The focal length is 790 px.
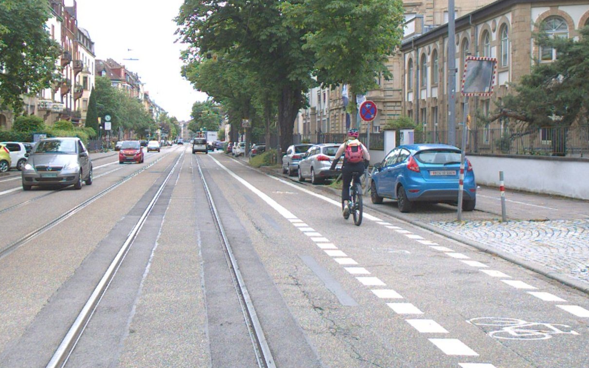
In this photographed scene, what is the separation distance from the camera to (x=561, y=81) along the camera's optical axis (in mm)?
31457

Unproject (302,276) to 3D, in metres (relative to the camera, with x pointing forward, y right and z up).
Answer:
(9.05, 0.09, -1.00)

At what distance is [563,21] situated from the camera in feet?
123

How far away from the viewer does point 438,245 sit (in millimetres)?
12236

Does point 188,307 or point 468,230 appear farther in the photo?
point 468,230

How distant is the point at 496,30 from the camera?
40.4 metres

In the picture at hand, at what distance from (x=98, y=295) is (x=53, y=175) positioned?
17.4 m

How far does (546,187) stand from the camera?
70.4ft

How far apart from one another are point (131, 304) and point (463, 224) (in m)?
9.18

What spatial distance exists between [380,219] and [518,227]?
279cm

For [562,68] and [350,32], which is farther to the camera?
[562,68]

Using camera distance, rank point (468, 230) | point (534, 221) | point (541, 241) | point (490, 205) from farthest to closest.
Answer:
point (490, 205) → point (534, 221) → point (468, 230) → point (541, 241)

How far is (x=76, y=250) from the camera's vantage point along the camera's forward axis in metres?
10.7

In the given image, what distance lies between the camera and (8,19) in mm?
38302

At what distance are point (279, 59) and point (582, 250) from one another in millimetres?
31346

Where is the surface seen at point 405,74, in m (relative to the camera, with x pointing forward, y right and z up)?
(57.06, 7.96, 7.55)

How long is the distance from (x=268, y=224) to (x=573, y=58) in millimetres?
21222

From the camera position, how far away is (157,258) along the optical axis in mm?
10189

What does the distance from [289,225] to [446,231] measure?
2.81m

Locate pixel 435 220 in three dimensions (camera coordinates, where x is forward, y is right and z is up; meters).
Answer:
(15.97, 2.79, -0.69)

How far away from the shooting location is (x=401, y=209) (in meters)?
17.8

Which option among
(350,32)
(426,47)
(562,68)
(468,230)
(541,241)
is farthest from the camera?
(426,47)

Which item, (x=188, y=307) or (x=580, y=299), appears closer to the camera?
(x=188, y=307)
